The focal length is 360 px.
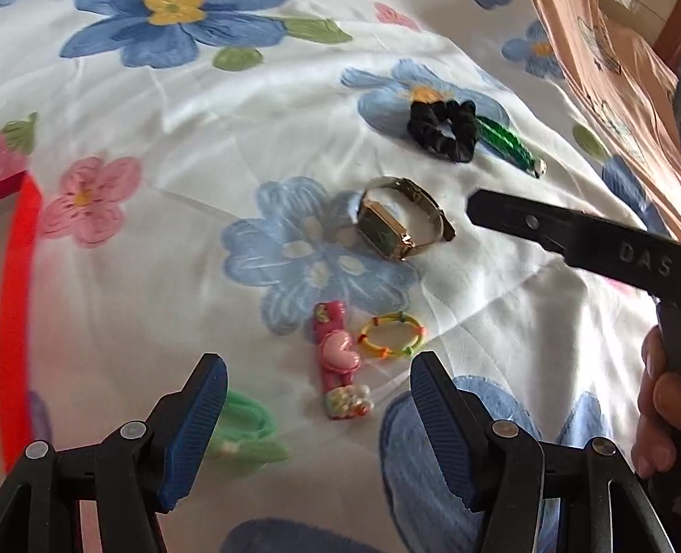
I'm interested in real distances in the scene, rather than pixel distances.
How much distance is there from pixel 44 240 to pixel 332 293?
188 mm

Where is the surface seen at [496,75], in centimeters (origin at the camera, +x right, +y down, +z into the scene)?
(26.2, -32.5, 48.2)

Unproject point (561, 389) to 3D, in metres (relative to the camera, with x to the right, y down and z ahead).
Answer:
(0.130, 0.066, 0.173)

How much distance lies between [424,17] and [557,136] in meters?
0.311

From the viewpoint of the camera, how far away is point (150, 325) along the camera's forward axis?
0.163 meters

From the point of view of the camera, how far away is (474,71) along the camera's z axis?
41.1 cm

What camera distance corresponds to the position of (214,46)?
30.0cm

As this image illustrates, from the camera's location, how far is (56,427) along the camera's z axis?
0.122m

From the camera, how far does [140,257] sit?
180 millimetres

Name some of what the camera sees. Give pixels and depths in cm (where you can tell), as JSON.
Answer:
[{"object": "pale green band", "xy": [249, 428]}, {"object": "pink hair clip", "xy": [338, 369], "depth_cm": 16.3}, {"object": "small yellow ring-shaped tie", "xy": [391, 335]}, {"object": "watch", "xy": [399, 218]}, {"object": "red-rimmed tray", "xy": [16, 300], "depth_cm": 13.4}]

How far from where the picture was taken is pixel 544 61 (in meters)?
0.468

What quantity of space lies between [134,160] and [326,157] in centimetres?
13.5

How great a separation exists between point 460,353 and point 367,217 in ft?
0.311

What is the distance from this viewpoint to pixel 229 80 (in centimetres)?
26.2

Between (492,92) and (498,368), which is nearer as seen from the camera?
(498,368)

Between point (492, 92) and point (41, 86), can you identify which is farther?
point (492, 92)

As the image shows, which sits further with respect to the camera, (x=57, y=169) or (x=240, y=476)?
(x=57, y=169)

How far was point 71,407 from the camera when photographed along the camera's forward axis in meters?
0.130
